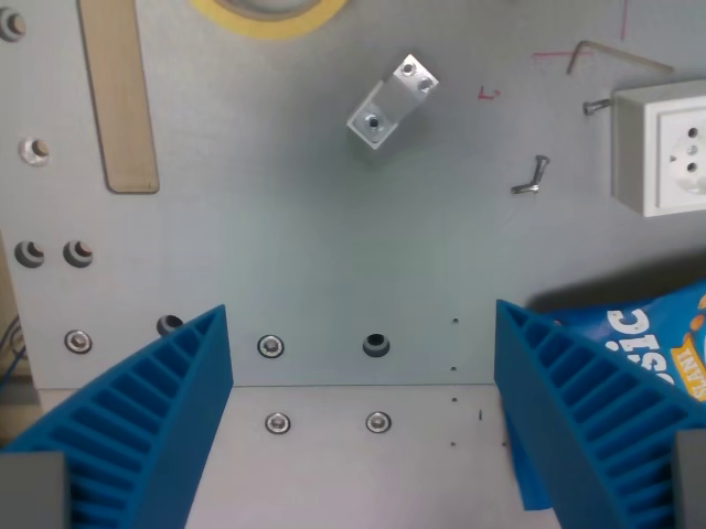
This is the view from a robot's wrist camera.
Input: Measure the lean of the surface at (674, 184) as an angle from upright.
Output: about 70 degrees
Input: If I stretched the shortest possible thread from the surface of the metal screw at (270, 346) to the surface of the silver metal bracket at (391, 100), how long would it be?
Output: about 141 millimetres
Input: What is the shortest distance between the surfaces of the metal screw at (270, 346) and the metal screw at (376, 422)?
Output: about 75 millimetres
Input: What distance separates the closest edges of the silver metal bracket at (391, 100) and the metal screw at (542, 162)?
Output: about 78 millimetres
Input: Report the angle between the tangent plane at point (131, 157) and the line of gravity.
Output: about 89 degrees
